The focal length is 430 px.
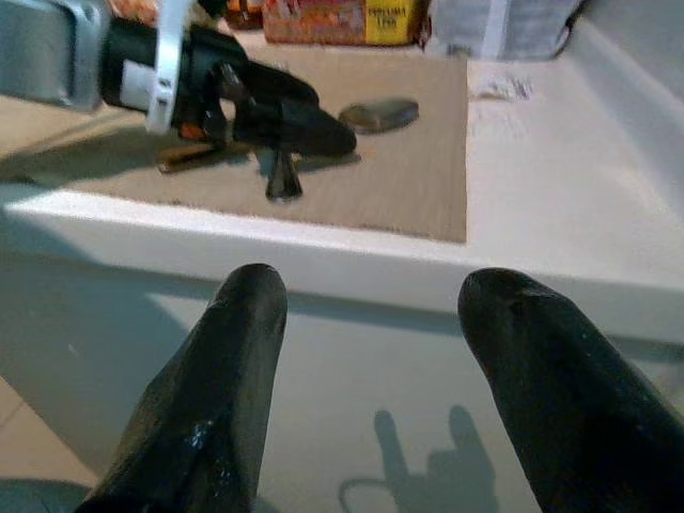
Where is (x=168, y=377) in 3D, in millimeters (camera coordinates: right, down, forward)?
(-26, 19, 64)

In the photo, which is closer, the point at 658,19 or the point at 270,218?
the point at 270,218

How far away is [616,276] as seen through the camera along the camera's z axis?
0.197m

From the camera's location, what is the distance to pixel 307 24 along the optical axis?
494 mm

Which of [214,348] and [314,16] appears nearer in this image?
[214,348]

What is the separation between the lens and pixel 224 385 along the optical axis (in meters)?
0.061

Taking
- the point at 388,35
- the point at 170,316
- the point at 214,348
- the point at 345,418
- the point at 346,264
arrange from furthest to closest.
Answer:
the point at 388,35 > the point at 345,418 > the point at 170,316 > the point at 346,264 > the point at 214,348

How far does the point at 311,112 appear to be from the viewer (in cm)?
25.4

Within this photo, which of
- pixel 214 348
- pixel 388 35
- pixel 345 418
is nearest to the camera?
pixel 214 348

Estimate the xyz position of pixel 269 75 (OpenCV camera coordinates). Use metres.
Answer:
(-0.045, -0.112, 0.273)

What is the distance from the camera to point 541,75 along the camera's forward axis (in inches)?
16.28

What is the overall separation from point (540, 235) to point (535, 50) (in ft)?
1.051

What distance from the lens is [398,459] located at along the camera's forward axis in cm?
35.4

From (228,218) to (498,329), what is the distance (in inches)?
6.99

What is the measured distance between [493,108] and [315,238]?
22.1 cm

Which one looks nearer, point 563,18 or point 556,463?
point 556,463

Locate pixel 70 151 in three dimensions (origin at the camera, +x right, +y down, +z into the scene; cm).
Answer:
(-18.4, -6.9, 29.4)

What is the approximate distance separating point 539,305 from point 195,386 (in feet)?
0.191

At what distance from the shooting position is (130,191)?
0.829 ft

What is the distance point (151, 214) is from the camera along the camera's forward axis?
236 mm

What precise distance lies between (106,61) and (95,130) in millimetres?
118

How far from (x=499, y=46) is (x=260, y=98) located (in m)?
0.324

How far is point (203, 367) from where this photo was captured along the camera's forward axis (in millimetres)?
64
